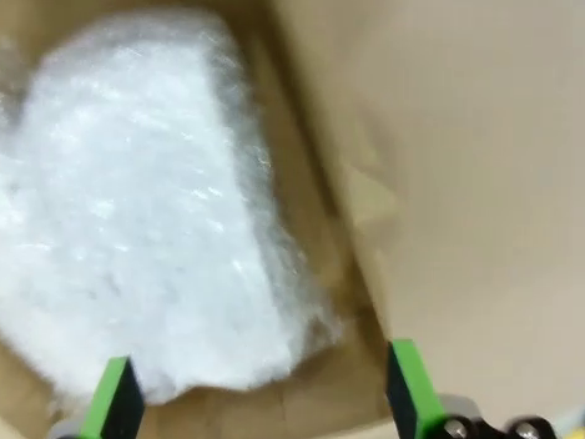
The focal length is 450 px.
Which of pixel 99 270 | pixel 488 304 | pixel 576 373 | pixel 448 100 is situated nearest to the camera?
pixel 99 270

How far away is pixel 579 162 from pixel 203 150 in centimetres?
21.5

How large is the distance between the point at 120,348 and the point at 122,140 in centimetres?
11.2

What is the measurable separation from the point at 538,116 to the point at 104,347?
24.1 cm

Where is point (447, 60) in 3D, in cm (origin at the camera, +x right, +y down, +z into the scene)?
(7.1, -7.2, 19.1)

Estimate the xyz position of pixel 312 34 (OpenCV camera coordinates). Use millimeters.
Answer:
(6, -46, 108)

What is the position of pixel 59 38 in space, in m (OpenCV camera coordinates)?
(-0.099, -0.080, 0.167)

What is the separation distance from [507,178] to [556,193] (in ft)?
0.132

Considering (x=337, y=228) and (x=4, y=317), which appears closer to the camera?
(x=4, y=317)

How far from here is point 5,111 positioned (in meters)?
0.139

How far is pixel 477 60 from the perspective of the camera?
0.191 m

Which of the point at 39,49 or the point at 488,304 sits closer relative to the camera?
the point at 39,49

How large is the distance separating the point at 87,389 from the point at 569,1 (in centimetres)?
30.8

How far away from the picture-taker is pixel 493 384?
329mm

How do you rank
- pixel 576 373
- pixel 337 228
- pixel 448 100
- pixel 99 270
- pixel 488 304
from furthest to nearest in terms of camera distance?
pixel 576 373 > pixel 488 304 > pixel 337 228 > pixel 448 100 > pixel 99 270

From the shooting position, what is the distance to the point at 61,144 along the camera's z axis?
0.390ft

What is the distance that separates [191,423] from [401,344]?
14.3 cm

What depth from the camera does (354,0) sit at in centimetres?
17.5

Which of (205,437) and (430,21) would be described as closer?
(430,21)

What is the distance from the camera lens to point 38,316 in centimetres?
17.4

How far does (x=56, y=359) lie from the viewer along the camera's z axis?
188mm

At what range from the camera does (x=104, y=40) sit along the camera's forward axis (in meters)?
0.115

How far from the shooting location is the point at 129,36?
0.374 ft
